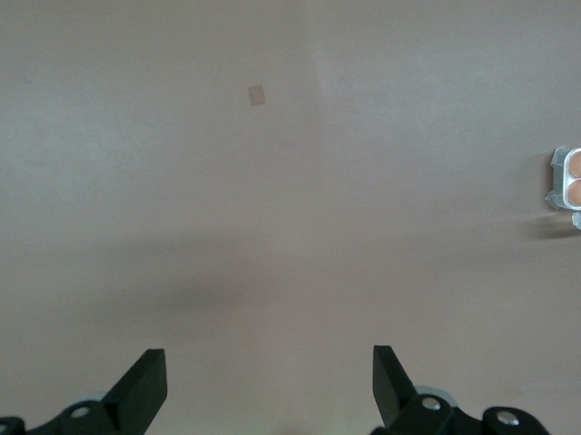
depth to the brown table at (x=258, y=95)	56.1 cm
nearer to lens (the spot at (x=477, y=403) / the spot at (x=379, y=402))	the spot at (x=379, y=402)
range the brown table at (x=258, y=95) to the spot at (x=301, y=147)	10.7 cm
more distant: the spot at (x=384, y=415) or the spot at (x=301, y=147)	the spot at (x=301, y=147)
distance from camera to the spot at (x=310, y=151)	57.5 cm
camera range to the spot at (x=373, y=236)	59.9 cm
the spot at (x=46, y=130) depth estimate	57.1 cm
